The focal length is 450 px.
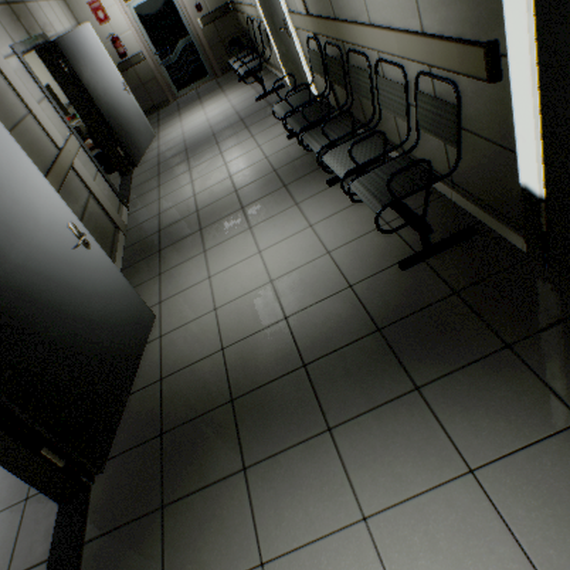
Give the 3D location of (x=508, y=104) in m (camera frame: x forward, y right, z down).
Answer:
(2.30, 1.09, -0.88)

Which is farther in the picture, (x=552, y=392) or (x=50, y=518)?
(x=50, y=518)

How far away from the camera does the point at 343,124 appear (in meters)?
4.14

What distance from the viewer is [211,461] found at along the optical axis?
8.16 feet

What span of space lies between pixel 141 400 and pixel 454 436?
2.08 metres

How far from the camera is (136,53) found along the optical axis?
9.93 meters

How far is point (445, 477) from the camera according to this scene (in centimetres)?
195

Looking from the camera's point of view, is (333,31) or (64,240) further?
(333,31)

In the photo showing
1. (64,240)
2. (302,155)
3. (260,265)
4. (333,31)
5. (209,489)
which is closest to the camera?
(209,489)

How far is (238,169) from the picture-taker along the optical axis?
571cm

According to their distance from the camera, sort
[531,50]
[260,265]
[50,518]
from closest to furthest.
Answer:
[531,50], [50,518], [260,265]

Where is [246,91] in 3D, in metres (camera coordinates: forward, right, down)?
(8.54, -0.74, -3.55)

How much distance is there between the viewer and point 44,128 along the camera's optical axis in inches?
187

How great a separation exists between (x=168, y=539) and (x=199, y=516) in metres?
0.19

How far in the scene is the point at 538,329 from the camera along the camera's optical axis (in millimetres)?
2326

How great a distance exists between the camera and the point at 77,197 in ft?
15.6

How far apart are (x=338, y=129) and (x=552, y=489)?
324cm

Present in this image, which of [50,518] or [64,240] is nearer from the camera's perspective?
[50,518]

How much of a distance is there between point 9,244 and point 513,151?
2821 mm

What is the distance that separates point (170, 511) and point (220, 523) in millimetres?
333

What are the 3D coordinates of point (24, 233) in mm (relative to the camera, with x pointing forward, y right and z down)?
(2723, -1582, -307)

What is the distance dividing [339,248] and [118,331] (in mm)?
1776

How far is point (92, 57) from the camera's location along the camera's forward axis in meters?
7.36
